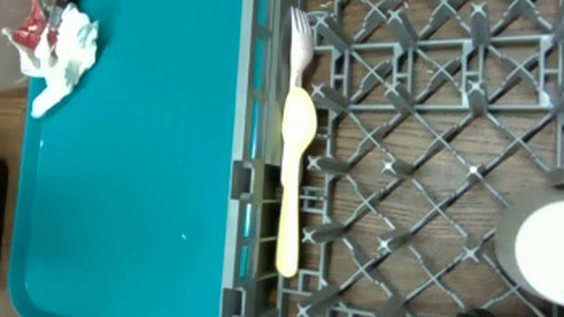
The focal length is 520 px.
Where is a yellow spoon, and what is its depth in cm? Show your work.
Position in the image: (300, 115)
Edge pixels: (292, 276), (301, 89)
Size in pixels = sqrt((301 - 292)**2 + (276 - 89)**2) = 187 px
Physical size ~ 15.4 cm
Distance from the camera = focal length * physical size / size in pixels = 520 * 15.4 / 187 = 42.8 cm
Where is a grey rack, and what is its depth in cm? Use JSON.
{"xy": [423, 121], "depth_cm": 41.4}
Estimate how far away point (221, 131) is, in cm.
51.3
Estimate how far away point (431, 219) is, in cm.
40.7
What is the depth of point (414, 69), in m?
0.427
